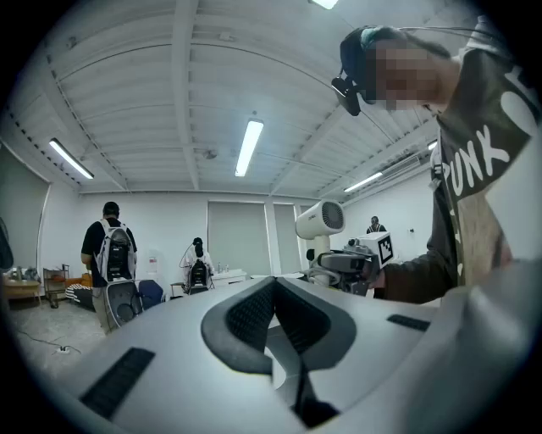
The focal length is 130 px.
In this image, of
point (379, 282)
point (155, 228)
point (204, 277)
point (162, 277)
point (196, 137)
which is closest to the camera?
point (379, 282)

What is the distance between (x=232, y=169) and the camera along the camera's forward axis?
2.54 meters

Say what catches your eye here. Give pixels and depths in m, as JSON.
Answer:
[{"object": "hair dryer", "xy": [321, 219], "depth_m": 0.222}]

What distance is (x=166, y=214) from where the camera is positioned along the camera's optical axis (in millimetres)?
2526

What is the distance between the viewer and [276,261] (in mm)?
3278

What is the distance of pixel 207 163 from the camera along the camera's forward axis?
222.4 centimetres

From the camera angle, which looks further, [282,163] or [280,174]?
[280,174]

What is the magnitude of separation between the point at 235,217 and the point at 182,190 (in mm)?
1458

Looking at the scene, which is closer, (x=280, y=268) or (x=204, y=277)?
(x=204, y=277)

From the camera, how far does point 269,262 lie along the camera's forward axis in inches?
128.67

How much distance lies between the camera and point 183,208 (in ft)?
8.97

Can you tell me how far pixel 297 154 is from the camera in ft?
7.40

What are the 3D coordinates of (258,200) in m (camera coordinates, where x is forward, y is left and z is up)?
(3.575, 0.395, 0.438)

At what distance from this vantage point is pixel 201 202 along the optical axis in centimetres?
296.5

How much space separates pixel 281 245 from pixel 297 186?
1741 millimetres

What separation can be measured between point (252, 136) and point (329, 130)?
1.08 metres

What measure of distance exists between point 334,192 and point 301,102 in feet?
11.13

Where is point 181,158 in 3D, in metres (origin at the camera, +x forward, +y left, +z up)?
(1.956, 1.680, 1.054)
